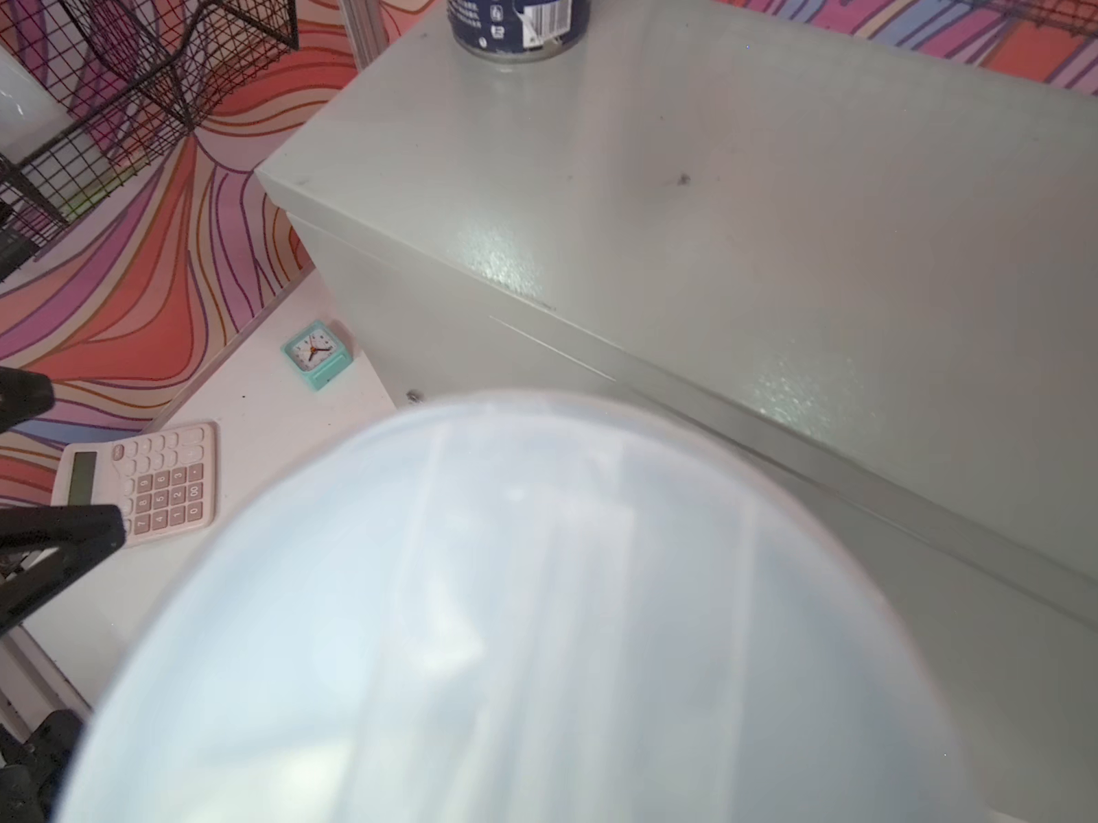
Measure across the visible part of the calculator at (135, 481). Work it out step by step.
Physical span ≈ 11.6 cm
Opposite edges: (128, 438), (146, 540)
Apparent span = √((146 − 128)² + (540 − 438)²) = 104 px
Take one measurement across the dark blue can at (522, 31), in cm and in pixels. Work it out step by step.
Physical span ≈ 6.4 cm
Opposite edges: (453, 31), (584, 31)
Apparent span = 584 − 453 = 131 px
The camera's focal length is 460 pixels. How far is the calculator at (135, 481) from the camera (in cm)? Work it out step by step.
Depth = focal length × physical span / apparent span = 460 × 11.6 / 104 = 51.3 cm
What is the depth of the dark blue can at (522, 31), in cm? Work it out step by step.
Depth = focal length × physical span / apparent span = 460 × 6.4 / 131 = 22.5 cm
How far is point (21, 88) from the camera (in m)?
0.28
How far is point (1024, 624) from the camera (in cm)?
15.1
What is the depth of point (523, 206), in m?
0.19
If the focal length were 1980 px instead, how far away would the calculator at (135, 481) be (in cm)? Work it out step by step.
Depth = focal length × physical span / apparent span = 1980 × 11.6 / 104 = 220.8 cm
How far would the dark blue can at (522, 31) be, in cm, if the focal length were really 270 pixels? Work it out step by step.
Depth = focal length × physical span / apparent span = 270 × 6.4 / 131 = 13.2 cm
